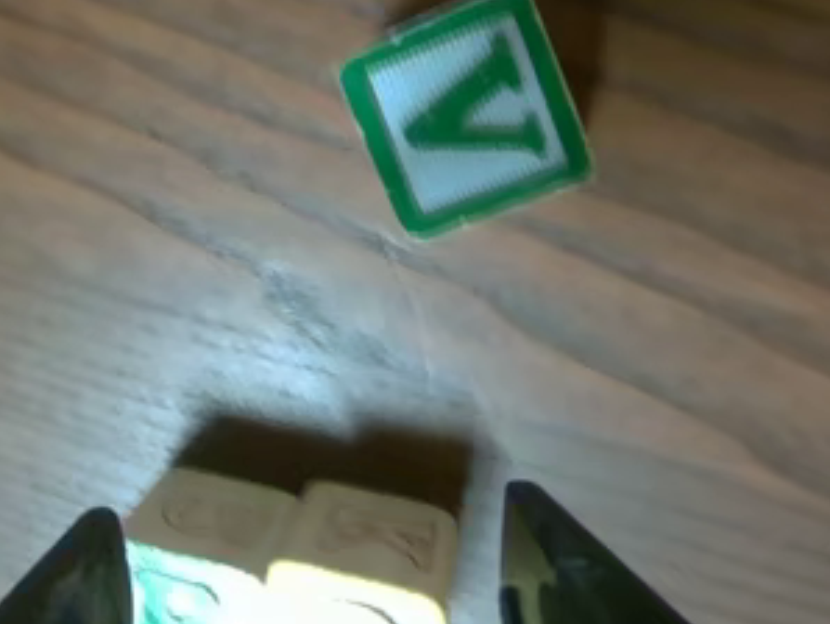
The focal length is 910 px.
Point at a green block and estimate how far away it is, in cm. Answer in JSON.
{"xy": [458, 98], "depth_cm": 13.0}
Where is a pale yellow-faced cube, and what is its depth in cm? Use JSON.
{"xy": [366, 564], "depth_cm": 15.4}
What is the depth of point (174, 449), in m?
0.187
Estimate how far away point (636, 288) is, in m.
0.158
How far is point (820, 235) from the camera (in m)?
0.149
